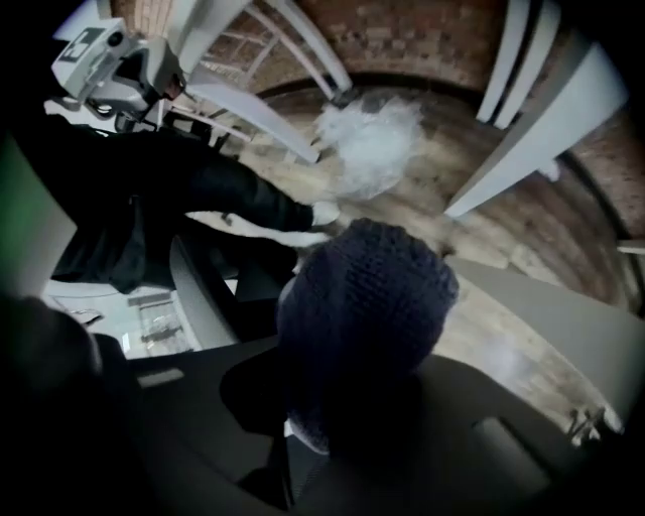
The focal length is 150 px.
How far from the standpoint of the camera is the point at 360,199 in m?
0.69

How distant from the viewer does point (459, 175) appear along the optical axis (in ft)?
1.52

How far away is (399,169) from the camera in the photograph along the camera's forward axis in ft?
1.88

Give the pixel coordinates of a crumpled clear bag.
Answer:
[367, 142]

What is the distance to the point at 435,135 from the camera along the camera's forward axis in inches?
18.83

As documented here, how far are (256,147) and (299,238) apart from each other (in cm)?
92.9

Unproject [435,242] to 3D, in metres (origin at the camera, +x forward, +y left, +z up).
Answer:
(0.548, -0.456, 0.056)

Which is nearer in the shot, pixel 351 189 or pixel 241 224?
pixel 351 189

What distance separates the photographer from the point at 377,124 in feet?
1.69

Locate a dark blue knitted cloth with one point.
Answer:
[367,303]

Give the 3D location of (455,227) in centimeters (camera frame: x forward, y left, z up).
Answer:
(50.3, -52.4, 11.6)

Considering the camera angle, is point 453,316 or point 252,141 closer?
point 453,316

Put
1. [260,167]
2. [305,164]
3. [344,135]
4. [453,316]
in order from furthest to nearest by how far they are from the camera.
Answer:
[260,167]
[305,164]
[344,135]
[453,316]

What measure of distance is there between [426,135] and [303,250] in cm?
85.0

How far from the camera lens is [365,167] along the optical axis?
24.78 inches

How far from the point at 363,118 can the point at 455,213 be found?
557mm

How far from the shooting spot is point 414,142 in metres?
0.49

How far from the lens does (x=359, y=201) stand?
695 mm

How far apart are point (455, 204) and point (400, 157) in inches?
12.58
